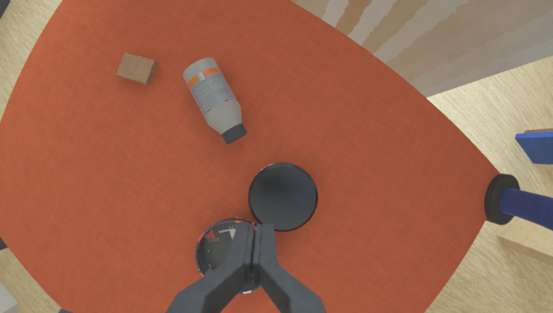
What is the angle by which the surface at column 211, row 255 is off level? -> 0°.
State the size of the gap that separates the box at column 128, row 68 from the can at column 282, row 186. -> 19.6 centimeters.
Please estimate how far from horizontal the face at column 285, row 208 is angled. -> 0°.
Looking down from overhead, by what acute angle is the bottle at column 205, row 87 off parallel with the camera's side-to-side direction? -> 60°.
